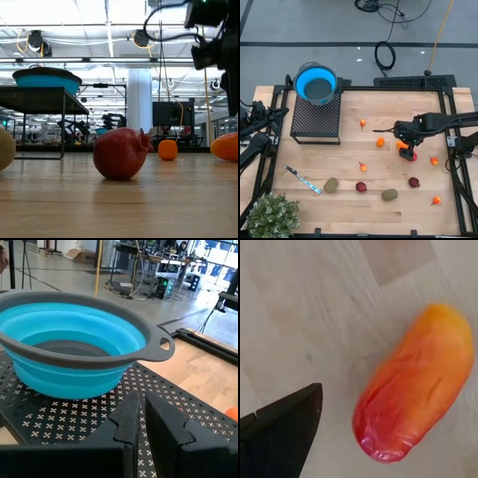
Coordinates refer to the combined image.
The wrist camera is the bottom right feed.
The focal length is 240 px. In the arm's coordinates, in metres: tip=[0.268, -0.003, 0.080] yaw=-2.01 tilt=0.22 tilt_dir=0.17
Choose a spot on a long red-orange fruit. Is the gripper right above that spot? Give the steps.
Long red-orange fruit: at (416, 381)
Spot straight below the gripper: (410, 371)
Offset right in the picture ≈ 0.004 m
Offset up in the picture ≈ -0.006 m
Picture right, in the arm's axes = (cos(yaw), sin(yaw)) = (cos(-2.01), sin(-2.01)) = (-0.425, -0.905)
Picture up, in the arm's axes = (-sin(yaw), cos(yaw)) = (0.905, -0.425)
Move = offset right × picture right + offset up × picture up = 0.004 × (-0.425, -0.905) + (-0.006) × (0.905, -0.425) = (-0.007, -0.001) m
Target = tip + move = (0.268, -0.003) + (-0.007, -0.001) = (0.261, -0.004) m
Distance to move = √((-0.007)² + (-0.001)²) = 0.007 m
Lined up (within 0.02 m)? 0.007 < 0.02, so yes
